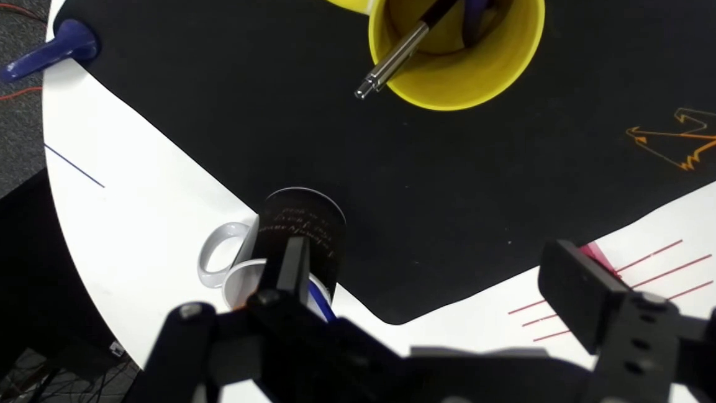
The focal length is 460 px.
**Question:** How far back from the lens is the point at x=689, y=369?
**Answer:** around 117 millimetres

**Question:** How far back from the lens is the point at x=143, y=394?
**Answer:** around 82 millimetres

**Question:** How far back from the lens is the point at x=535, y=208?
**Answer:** around 390 millimetres

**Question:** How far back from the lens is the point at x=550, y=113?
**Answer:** around 340 millimetres

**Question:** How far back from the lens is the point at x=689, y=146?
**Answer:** around 343 millimetres

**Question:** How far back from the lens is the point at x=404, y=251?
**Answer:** around 436 millimetres

